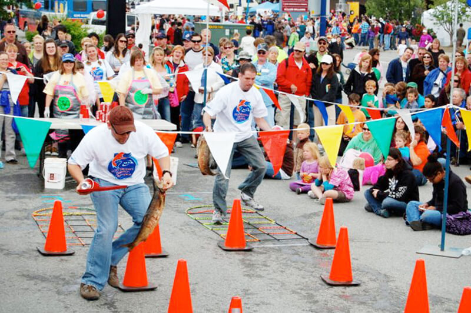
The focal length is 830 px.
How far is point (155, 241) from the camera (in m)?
8.695
